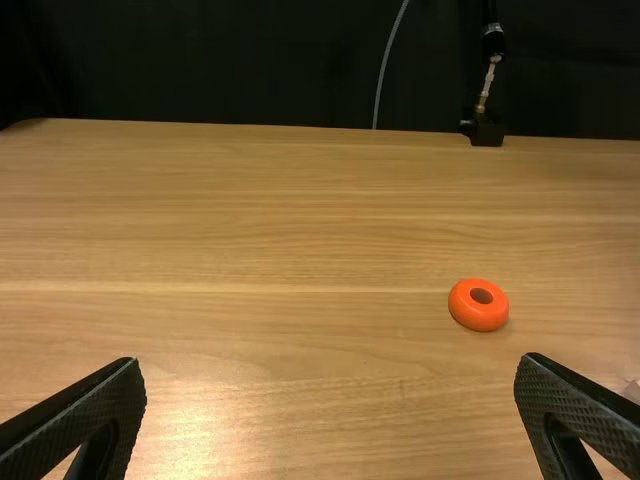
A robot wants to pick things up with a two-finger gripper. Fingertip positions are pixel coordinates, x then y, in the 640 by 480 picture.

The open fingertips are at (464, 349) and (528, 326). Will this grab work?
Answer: No

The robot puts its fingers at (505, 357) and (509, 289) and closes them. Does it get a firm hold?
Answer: No

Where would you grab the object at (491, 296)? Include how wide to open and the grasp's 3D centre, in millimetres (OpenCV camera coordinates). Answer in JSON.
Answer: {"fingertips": [[434, 293], [519, 330]], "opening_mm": 65, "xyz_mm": [115, 55, 295]}

